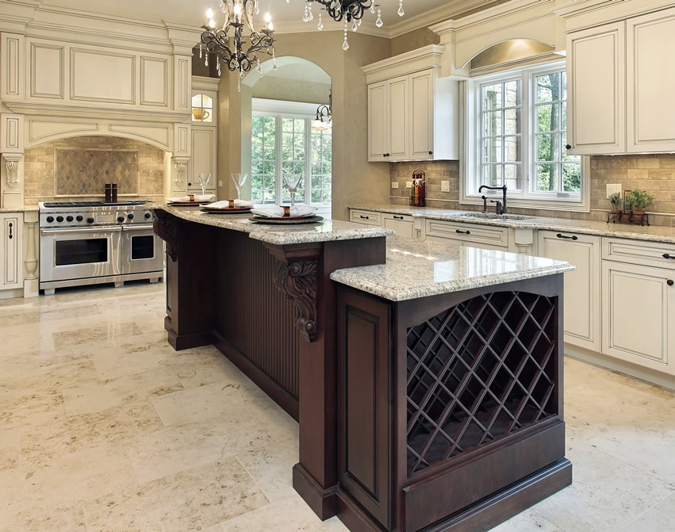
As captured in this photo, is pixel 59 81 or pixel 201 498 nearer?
pixel 201 498

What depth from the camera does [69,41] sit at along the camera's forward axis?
5.91 metres

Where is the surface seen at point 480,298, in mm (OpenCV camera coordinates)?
(515, 117, 1924)

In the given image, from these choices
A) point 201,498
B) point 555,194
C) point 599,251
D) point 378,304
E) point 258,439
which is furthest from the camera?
point 555,194

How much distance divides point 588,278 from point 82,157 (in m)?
5.84

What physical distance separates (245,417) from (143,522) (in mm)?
950

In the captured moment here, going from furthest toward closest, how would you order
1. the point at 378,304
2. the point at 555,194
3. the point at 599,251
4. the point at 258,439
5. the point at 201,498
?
the point at 555,194
the point at 599,251
the point at 258,439
the point at 201,498
the point at 378,304

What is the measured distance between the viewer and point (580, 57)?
149 inches

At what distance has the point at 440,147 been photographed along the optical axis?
542cm

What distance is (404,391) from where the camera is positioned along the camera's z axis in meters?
1.71

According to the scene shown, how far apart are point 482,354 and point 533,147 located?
11.4 ft

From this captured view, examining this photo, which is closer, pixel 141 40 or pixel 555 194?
pixel 555 194

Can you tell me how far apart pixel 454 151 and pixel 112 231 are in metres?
3.91

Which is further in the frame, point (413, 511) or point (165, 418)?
point (165, 418)

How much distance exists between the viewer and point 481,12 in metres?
4.77

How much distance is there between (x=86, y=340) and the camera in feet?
13.8

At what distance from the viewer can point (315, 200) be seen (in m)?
9.38

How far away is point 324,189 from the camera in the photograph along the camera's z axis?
9.47m

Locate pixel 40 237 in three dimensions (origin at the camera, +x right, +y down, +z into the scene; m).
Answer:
(-3.18, -0.31, 5.70)

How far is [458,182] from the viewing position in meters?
5.61

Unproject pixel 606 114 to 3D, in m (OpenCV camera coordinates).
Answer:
(1.85, -1.04, 3.67)

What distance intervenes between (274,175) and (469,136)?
4.26m

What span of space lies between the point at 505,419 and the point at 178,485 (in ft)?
4.41
